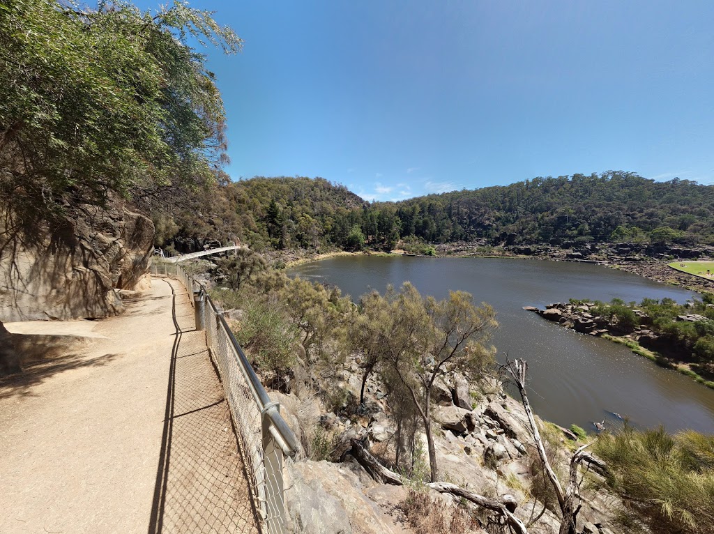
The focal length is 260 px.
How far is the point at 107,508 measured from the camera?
7.03ft

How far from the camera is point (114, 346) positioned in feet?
18.0

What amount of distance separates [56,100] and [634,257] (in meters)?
99.0

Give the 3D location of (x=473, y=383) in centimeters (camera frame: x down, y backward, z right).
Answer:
(557, -1235, 560)

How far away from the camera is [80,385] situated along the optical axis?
399cm

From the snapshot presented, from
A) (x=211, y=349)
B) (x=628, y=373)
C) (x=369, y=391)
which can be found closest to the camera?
(x=211, y=349)

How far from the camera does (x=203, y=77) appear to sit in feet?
26.2

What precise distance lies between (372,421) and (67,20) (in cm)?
1253

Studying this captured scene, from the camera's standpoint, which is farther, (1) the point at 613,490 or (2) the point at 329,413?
(2) the point at 329,413

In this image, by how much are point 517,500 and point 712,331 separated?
24888 mm

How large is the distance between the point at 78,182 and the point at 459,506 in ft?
29.0

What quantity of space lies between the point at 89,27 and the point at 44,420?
5.97 m

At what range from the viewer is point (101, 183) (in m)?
4.75

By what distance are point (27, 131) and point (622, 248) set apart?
4203 inches

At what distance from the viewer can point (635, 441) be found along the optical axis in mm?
4059

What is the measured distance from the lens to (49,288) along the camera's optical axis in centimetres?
593

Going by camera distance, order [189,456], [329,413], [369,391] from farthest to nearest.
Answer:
[369,391] > [329,413] > [189,456]

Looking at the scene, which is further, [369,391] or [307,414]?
[369,391]

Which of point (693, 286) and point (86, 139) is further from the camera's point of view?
point (693, 286)

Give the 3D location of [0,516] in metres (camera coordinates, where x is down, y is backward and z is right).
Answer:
(1.96, -2.02, -2.79)

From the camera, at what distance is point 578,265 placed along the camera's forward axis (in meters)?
67.6

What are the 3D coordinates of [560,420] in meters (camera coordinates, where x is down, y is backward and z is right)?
(8.50, -14.24, 11.24)

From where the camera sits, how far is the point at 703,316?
896 inches
